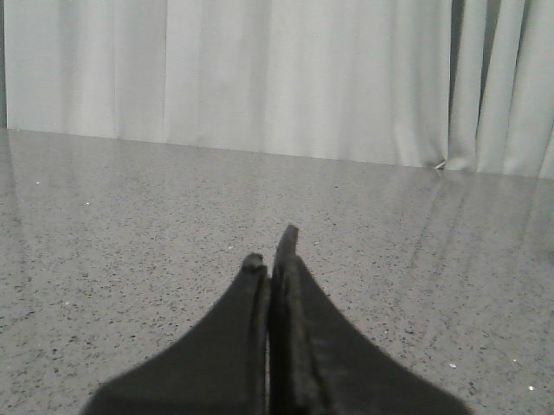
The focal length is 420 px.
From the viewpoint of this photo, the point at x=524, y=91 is 75.7 cm away.
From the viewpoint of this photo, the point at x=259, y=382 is 7.0 cm away.
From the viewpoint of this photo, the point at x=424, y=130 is 77.1 cm away.
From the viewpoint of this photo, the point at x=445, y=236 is 47.3 cm away.
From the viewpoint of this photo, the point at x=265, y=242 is 41.3 cm away.
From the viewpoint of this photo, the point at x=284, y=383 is 7.6 cm away.
